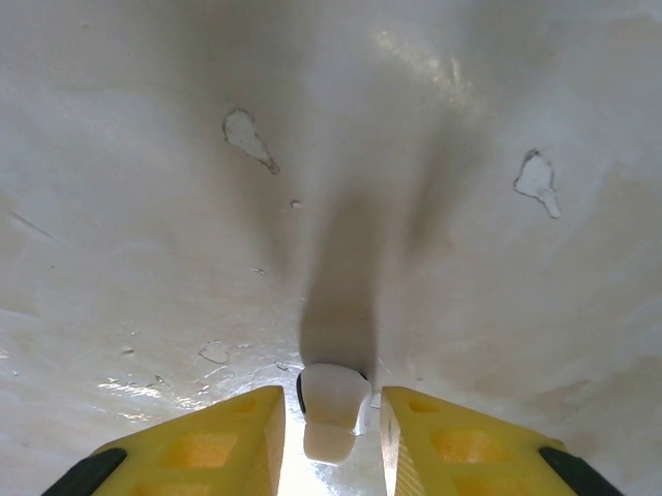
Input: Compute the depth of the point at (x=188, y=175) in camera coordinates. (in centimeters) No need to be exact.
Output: Approx. 7 cm.
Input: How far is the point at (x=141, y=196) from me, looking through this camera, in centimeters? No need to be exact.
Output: Approx. 7 cm.
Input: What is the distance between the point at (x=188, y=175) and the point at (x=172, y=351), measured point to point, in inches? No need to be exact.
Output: Approx. 2 in.
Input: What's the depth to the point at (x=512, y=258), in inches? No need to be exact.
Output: Approx. 3 in.
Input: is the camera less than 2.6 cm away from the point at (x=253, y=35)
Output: No.
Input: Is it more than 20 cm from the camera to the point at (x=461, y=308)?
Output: No.
